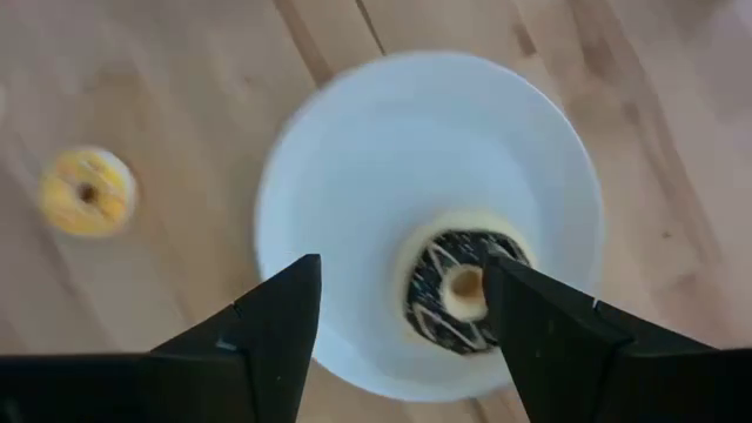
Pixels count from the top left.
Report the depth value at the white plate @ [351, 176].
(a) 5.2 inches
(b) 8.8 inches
b

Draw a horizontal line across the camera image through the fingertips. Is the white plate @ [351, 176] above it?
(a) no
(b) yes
b

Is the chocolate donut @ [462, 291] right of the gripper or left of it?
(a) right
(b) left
a

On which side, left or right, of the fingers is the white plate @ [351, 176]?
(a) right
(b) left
b

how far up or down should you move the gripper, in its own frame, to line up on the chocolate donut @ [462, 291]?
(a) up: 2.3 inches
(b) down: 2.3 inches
b

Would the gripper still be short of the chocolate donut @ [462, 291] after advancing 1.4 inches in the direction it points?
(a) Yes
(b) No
a

